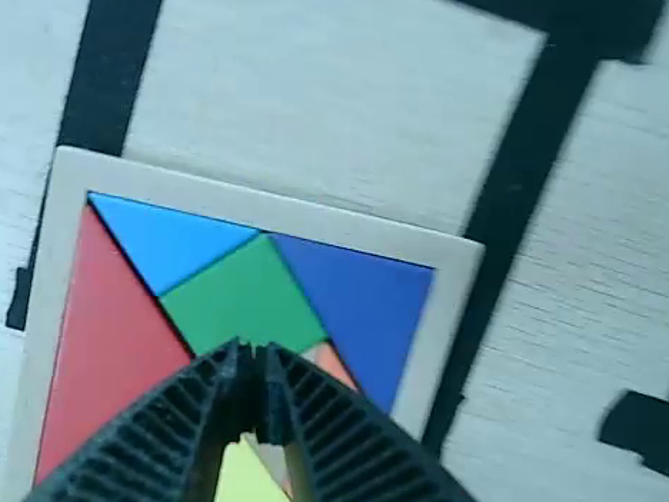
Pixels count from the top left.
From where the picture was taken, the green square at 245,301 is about 18 cm away.
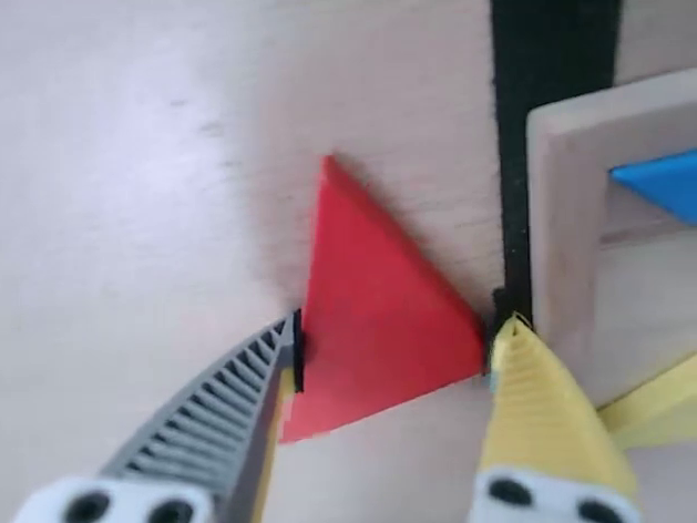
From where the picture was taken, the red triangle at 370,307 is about 11 cm away.
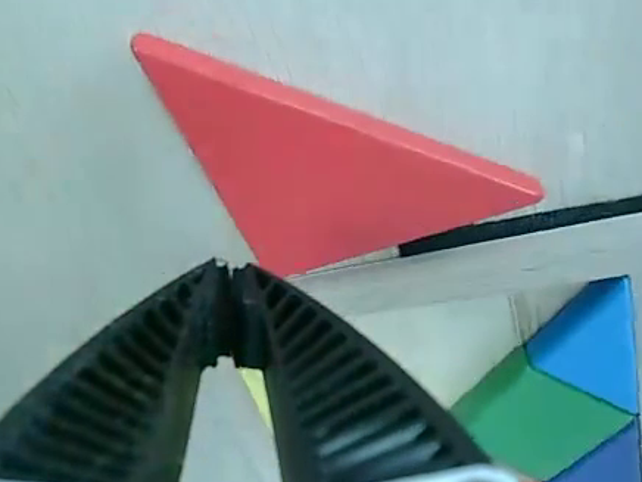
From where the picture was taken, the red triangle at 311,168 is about 16 cm away.
